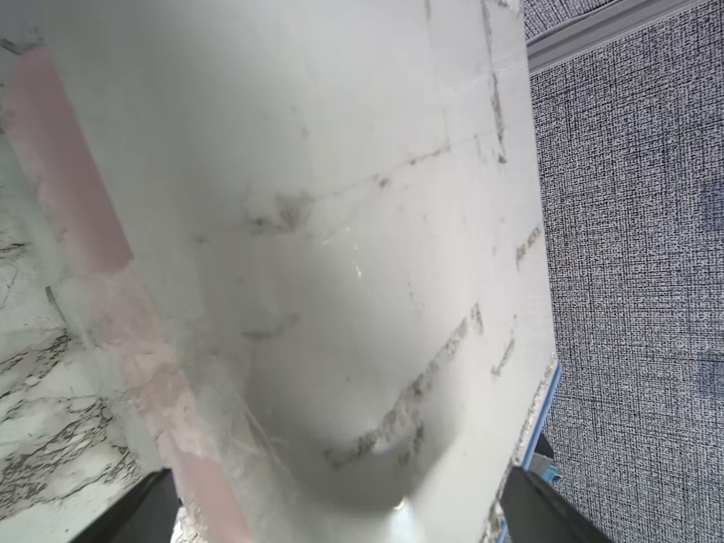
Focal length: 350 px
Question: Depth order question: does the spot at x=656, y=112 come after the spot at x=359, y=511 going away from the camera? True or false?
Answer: true

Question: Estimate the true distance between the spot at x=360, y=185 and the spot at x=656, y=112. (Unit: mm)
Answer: 673

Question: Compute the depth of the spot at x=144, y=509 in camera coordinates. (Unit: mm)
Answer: 73

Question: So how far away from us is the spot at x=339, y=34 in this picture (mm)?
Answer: 76

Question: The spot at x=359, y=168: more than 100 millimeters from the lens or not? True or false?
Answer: false

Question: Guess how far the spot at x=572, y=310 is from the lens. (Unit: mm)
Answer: 653

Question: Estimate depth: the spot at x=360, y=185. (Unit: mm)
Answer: 79

